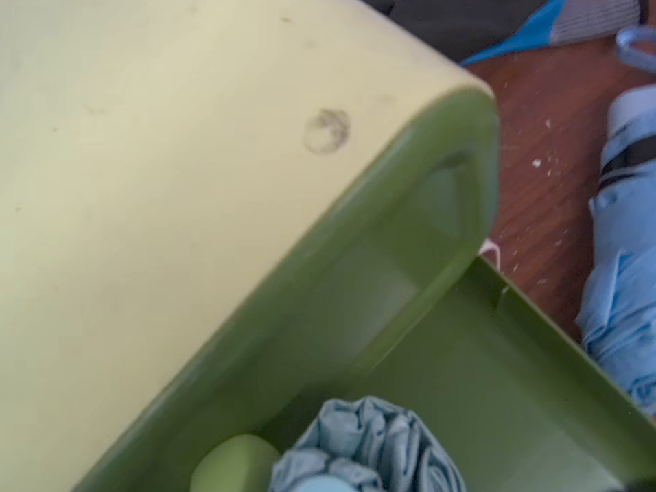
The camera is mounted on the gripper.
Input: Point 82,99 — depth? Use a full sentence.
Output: Looking through the camera, point 82,99 is about 0.121 metres away.
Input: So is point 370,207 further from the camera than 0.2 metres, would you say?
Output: no
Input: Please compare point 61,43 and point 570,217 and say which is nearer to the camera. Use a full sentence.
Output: When point 61,43 and point 570,217 are compared by distance to the camera, the closer is point 61,43.
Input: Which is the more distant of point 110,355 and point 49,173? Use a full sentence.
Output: From the camera's viewpoint, the farther of point 110,355 and point 49,173 is point 49,173.
